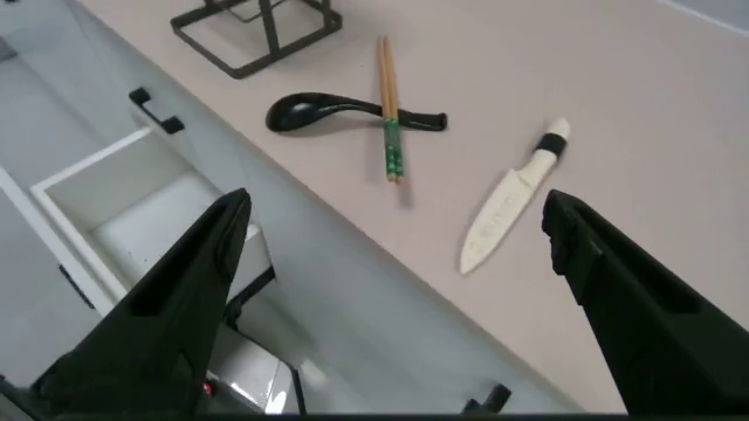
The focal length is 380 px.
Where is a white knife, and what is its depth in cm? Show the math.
Pixel: (510, 197)
Edges: (497, 184), (526, 205)
Apparent span = sqrt((526 - 497)**2 + (205 - 184)**2) = 36 px
True span ~ 2.8 cm
Depth = focal length * true span / apparent span = 380 * 2.8 / 36 = 29.6 cm
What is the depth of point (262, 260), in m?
0.67
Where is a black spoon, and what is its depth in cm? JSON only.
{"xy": [297, 110], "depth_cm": 33.4}
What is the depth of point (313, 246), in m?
0.45
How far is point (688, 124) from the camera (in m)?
0.41
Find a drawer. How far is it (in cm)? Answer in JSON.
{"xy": [125, 199], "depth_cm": 74.7}
